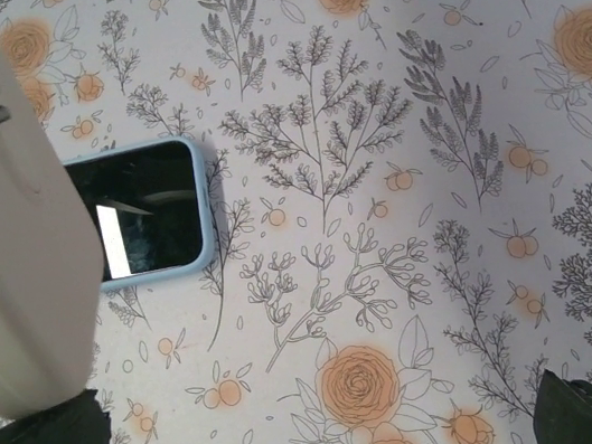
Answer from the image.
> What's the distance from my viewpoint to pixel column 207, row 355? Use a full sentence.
The depth at pixel column 207, row 355 is 24.8 centimetres.
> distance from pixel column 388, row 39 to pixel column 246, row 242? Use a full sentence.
Measured in 3D, the distance from pixel column 388, row 39 to pixel column 246, row 242 is 13.8 centimetres.
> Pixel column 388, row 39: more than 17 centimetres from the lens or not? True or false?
true
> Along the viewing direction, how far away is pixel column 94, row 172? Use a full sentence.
Pixel column 94, row 172 lies at roughly 27.3 centimetres from the camera.
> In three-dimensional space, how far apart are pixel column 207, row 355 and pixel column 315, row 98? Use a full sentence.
The estimated distance from pixel column 315, row 98 to pixel column 207, row 355 is 15.0 centimetres.
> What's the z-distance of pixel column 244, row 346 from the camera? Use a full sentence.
Pixel column 244, row 346 has a depth from the camera of 24.6 centimetres.
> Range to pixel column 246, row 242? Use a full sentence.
Looking through the camera, pixel column 246, row 242 is about 25.9 centimetres away.
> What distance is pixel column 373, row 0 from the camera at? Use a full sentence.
The distance from the camera to pixel column 373, row 0 is 27.9 centimetres.
